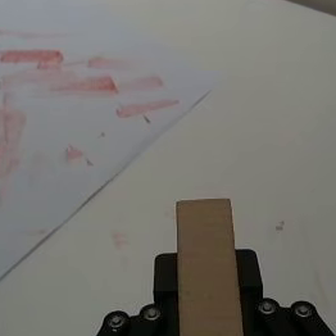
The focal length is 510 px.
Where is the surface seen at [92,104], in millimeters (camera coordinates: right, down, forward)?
(-49, -42, 337)

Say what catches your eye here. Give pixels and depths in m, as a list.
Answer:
- stamp (207,281): 0.151 m

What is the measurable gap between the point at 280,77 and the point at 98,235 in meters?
0.176

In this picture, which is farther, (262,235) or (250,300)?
(262,235)

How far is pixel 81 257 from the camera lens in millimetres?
273

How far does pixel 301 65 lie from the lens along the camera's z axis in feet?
1.206

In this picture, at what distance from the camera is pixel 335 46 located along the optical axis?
0.380 meters

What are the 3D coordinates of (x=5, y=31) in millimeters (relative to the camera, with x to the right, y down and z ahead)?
(-120, -101, 373)

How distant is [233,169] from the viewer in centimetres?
31.2

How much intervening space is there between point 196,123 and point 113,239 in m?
0.099

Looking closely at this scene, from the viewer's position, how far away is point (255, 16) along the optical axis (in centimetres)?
39.6

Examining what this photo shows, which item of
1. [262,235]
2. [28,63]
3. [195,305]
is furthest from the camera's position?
[28,63]

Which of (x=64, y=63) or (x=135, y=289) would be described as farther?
(x=64, y=63)

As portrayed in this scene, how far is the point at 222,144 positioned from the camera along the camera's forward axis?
32.3 centimetres

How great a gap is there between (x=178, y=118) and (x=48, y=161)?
8.8 cm

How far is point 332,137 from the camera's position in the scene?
0.330 m

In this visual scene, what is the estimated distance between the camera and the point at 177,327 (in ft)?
0.485

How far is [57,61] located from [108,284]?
171 mm
